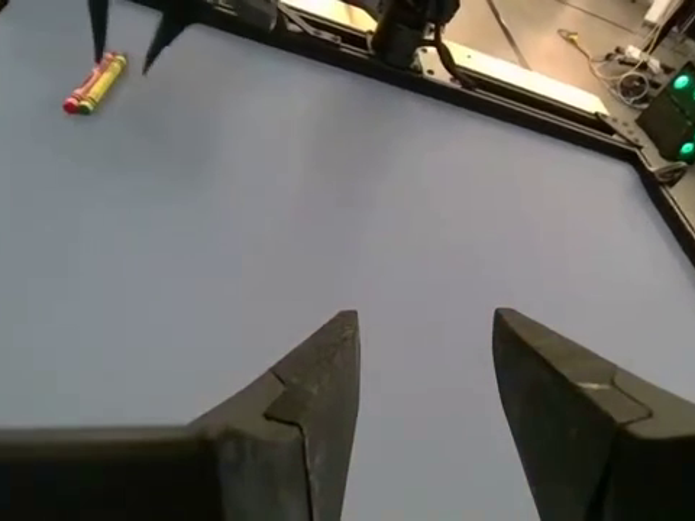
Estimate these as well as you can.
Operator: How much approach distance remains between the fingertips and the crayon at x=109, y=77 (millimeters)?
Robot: 297 mm.
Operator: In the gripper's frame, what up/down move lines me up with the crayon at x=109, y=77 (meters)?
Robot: 0.059 m up.
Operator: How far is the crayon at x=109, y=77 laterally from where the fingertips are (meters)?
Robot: 0.223 m left.
